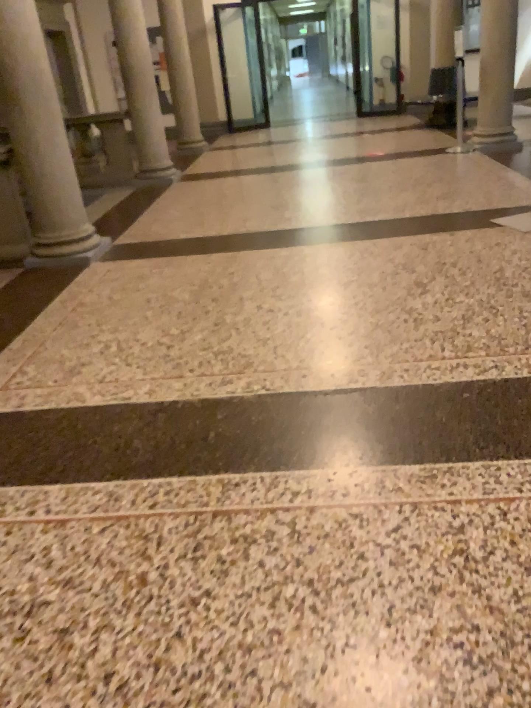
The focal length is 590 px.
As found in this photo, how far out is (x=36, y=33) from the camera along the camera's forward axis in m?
4.09

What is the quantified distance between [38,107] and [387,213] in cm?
279

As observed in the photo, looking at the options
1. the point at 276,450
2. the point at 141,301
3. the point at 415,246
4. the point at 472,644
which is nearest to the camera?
the point at 472,644

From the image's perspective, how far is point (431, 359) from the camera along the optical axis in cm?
262

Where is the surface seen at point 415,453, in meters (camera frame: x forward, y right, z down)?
(2.04, 0.52, 0.37)

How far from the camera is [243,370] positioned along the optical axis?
2725 millimetres

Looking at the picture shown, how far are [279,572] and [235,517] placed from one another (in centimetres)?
27

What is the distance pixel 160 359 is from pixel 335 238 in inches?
84.2

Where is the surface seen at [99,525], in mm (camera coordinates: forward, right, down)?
(1887, -524, 570)

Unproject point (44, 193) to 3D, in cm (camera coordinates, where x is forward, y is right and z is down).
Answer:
(447, -165, -115)

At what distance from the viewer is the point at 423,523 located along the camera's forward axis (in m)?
1.74

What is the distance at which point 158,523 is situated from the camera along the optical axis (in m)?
1.87

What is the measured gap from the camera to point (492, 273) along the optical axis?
347 cm

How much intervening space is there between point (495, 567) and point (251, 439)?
3.15ft

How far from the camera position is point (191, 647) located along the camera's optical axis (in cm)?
145

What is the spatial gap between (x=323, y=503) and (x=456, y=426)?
634mm

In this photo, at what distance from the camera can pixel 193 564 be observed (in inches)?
67.0

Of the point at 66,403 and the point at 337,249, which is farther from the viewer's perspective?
the point at 337,249

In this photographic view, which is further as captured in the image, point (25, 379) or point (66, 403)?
point (25, 379)

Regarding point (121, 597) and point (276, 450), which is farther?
point (276, 450)

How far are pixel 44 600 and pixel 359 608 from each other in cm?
86

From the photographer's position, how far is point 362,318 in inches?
122

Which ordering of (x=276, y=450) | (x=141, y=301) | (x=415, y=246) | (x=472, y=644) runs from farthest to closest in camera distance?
1. (x=415, y=246)
2. (x=141, y=301)
3. (x=276, y=450)
4. (x=472, y=644)
